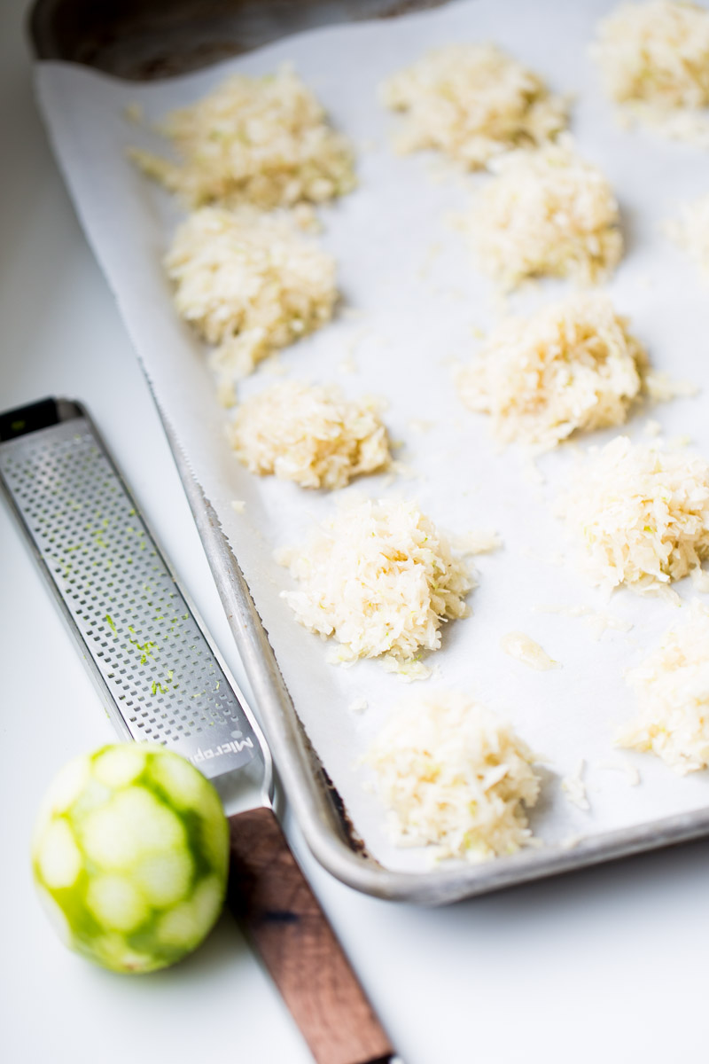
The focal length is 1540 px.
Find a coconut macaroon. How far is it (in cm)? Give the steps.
Pixel: (254, 145)
Endpoints: (131, 152), (350, 145)
Span in the image = √((350 - 131)² + (152 - 145)²) = 219 px
True span ≈ 7.7 cm
Depth = focal length × true span / span in the image = 1540 × 7.7 / 219 = 54.1 cm
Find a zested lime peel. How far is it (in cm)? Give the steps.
Pixel: (132, 856)
Endpoints: (126, 745), (138, 970)
Span in the image = √((138 - 126)² + (970 - 745)²) = 225 px
True span ≈ 5.1 cm
Depth = focal length × true span / span in the image = 1540 × 5.1 / 225 = 34.9 cm
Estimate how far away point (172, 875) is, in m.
0.342
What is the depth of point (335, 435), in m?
0.441
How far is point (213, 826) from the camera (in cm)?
35.4
